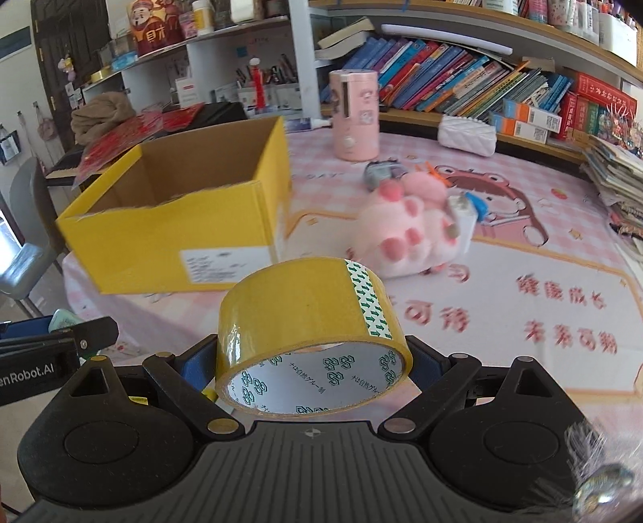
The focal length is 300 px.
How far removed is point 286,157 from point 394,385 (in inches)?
13.85

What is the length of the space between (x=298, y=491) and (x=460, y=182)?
50.4cm

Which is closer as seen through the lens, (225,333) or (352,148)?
(225,333)

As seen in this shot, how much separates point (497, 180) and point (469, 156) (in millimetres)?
104

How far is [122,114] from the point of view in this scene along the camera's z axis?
88.0cm

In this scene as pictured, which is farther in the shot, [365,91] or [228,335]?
[365,91]

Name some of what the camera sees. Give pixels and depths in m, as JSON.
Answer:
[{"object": "pink cylinder container", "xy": [355, 116], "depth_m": 0.454}, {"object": "yellow tape roll", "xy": [310, 322], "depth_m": 0.097}, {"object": "pink tablecloth", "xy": [522, 262], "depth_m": 0.292}, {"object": "white quilted pouch", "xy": [466, 135], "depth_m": 0.494}]

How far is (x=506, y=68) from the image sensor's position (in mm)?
469

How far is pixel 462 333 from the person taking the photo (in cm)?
23.8

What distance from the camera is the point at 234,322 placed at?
0.355 feet

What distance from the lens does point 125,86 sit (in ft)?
2.834

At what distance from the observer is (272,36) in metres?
0.805

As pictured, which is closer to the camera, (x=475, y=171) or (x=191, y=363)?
(x=191, y=363)

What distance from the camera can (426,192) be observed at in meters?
0.309

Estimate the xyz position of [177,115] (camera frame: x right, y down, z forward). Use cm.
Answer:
(-40.0, -45.6, 75.6)

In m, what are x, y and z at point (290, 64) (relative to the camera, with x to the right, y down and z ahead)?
(-0.064, -0.646, 0.797)

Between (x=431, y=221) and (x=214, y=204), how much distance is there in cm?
19.4

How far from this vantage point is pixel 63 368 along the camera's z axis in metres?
0.106
